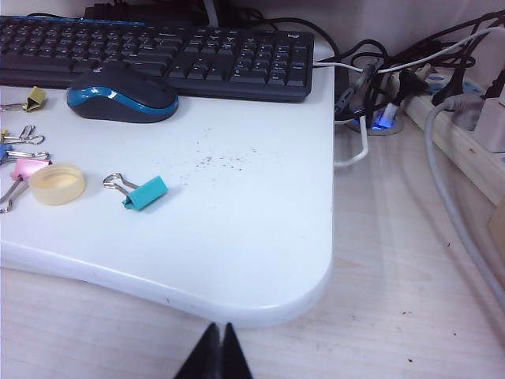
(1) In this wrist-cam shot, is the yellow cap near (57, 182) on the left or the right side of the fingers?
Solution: left
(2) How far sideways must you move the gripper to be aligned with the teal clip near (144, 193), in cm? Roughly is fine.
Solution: 7 cm left
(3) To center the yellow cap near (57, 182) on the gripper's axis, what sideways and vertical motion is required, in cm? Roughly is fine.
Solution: 13 cm left, 4 cm down
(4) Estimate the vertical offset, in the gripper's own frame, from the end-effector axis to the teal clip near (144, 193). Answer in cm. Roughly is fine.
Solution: 4 cm down
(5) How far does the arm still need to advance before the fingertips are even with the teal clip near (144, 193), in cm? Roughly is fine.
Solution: 13 cm
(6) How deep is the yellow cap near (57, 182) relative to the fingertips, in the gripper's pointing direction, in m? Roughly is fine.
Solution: 0.15 m
